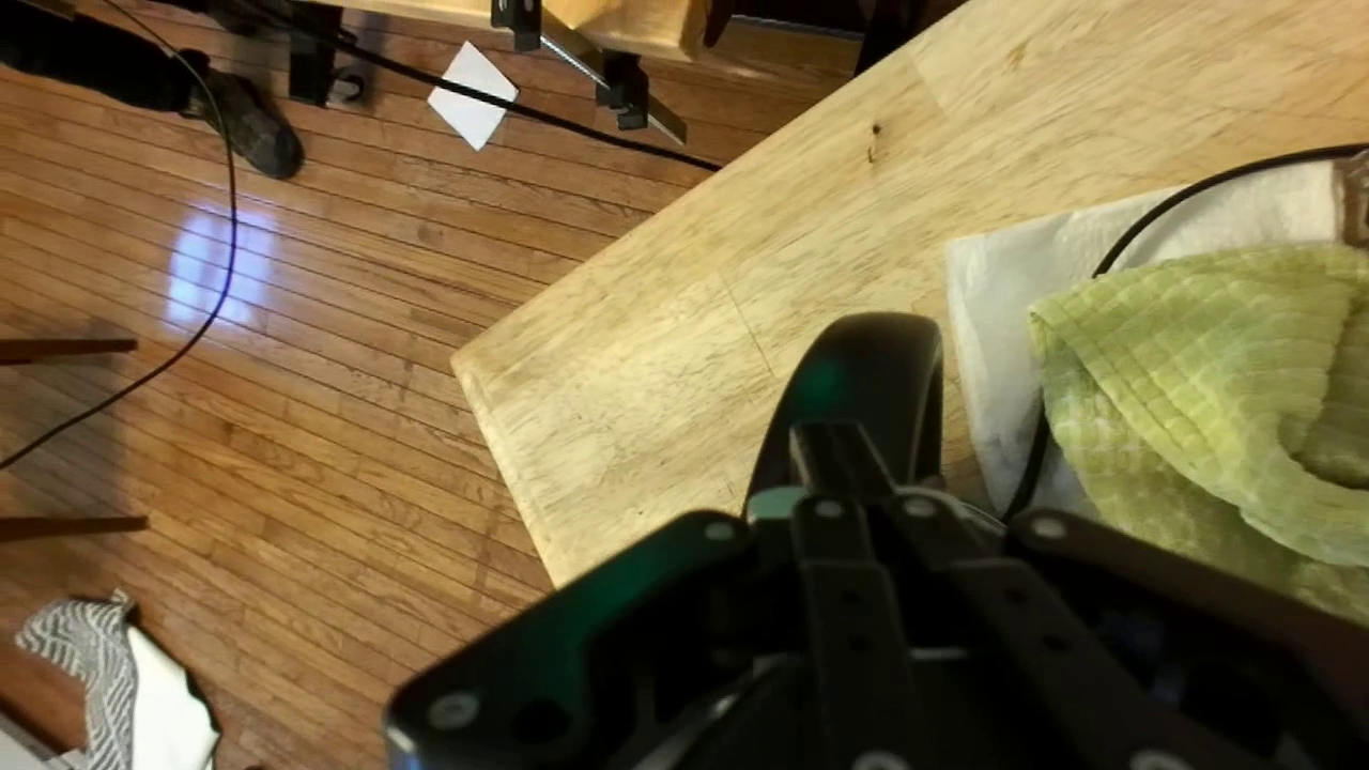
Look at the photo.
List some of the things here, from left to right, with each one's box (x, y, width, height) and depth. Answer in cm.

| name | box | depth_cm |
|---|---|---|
| gray patterned cloth | [16, 590, 121, 180] | 202.8 |
| white cloth | [127, 626, 92, 144] | 193.9 |
| black shoe | [183, 70, 121, 110] | 167.5 |
| white paper sheet | [428, 42, 90, 109] | 153.7 |
| black metal clamp | [596, 51, 54, 79] | 55.4 |
| white paper towel | [947, 163, 394, 350] | 32.7 |
| green cloth towel | [1031, 245, 338, 380] | 27.1 |

